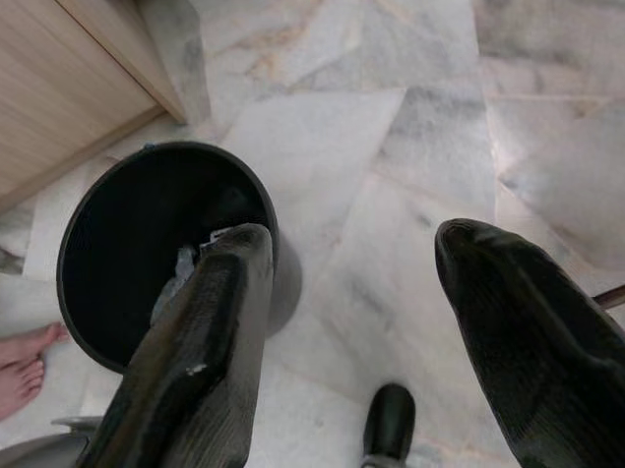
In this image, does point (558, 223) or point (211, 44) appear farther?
point (211, 44)

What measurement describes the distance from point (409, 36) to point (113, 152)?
2.262ft

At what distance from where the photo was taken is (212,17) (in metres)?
0.92

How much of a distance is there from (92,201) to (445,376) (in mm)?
584

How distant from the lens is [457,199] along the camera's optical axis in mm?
723

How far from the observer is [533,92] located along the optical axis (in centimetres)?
74.6

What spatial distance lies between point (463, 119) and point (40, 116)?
0.77 metres

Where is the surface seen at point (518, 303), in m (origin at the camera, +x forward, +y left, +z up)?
(0.065, -0.033, -0.011)

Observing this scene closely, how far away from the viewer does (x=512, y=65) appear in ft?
2.51

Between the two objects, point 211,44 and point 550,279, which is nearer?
point 550,279

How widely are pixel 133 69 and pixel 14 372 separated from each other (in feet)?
2.01

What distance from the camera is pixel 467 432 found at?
62.1 centimetres

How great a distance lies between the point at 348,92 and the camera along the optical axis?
2.671ft

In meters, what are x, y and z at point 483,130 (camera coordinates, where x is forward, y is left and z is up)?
(0.746, -0.319, 0.194)

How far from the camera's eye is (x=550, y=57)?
2.481ft

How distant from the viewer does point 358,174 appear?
2.518ft

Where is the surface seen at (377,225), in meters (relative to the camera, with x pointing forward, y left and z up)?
(0.735, -0.117, 0.016)

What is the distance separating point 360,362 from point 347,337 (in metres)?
0.04

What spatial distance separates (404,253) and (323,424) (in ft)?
1.05

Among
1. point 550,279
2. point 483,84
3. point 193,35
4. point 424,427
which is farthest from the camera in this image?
point 193,35

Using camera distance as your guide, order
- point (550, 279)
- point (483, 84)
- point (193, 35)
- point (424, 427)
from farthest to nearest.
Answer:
point (193, 35)
point (483, 84)
point (424, 427)
point (550, 279)

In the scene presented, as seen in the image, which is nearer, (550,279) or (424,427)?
(550,279)

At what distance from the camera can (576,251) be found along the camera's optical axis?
0.67 meters
